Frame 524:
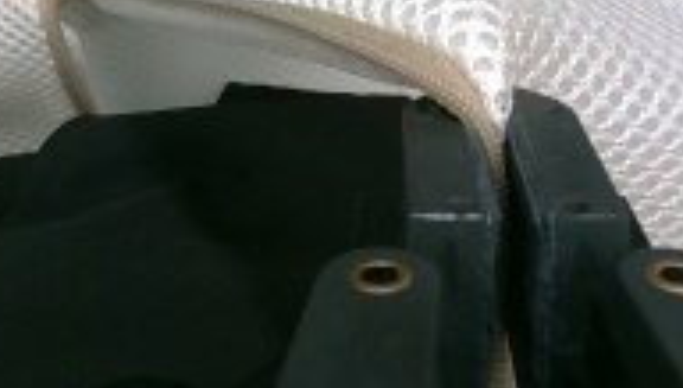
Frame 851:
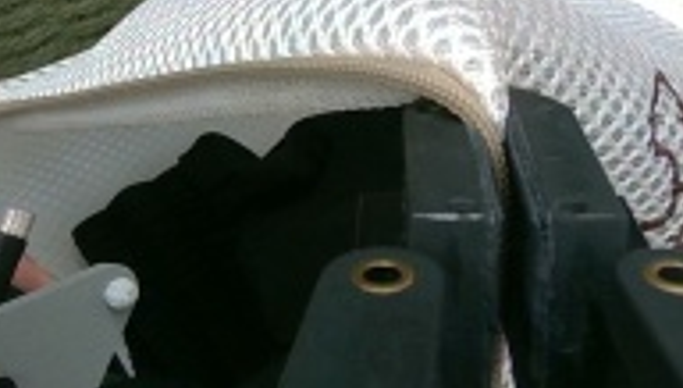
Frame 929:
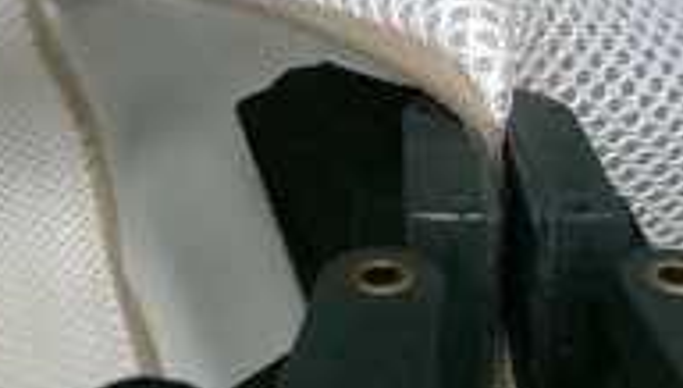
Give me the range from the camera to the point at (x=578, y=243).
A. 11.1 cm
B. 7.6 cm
B
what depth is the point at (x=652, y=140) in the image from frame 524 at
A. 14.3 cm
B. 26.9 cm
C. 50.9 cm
A
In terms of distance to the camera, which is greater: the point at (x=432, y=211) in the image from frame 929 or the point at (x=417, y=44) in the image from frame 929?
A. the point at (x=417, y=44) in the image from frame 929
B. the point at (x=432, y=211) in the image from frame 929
A
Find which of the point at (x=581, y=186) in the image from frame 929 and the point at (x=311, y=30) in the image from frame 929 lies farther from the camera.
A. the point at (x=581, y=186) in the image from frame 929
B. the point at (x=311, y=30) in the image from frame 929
B
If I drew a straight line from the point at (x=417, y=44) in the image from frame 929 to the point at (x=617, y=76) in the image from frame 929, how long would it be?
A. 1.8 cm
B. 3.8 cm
B
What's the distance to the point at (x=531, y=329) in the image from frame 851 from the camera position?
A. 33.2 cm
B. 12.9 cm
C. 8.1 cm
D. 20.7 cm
C
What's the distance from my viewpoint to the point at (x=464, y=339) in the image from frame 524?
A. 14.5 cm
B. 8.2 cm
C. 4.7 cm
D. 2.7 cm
B
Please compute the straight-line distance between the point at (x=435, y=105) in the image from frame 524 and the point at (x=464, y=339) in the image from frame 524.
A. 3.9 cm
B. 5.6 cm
A
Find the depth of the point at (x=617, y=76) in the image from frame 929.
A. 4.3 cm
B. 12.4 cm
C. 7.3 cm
B
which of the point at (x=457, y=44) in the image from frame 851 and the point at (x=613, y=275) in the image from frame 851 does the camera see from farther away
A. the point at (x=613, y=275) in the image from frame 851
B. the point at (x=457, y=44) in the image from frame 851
B
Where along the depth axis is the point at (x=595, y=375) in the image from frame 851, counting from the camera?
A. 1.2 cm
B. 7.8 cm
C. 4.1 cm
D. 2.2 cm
B
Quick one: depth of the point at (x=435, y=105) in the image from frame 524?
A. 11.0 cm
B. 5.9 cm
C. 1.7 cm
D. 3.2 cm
A
